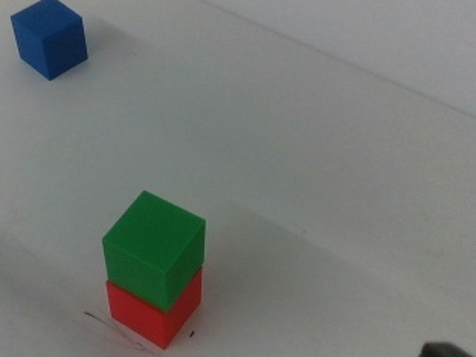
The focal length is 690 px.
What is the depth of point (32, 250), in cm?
55.7
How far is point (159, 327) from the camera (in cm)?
48.8
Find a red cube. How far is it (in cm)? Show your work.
Location: (156, 313)
Edges: (111, 318), (197, 306)
Apparent size = √((197 - 111)² + (318 - 306)²) = 87 px
Real size ≈ 6.5 cm
Depth = focal length × real size / apparent size = 690 × 6.5 / 87 = 51.6 cm
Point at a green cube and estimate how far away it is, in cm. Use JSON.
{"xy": [154, 244], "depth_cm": 43.6}
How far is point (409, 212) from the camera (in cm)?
58.6
